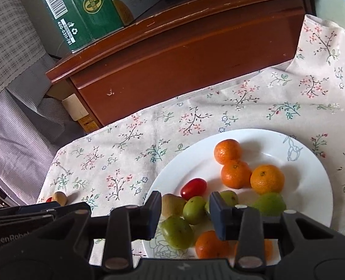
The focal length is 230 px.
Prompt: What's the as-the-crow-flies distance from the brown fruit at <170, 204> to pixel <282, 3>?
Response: They're about 332 millimeters apart.

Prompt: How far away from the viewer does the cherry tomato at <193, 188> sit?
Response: 241 millimeters or so.

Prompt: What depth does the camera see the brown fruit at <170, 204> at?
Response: That's 230 millimeters.

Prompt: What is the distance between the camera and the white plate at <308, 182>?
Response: Its depth is about 196 millimeters.

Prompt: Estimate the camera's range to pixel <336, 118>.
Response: Around 237 millimeters.

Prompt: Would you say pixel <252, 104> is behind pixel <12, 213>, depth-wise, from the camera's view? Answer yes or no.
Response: yes

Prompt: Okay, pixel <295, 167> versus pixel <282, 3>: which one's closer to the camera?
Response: Pretty sure it's pixel <295, 167>.

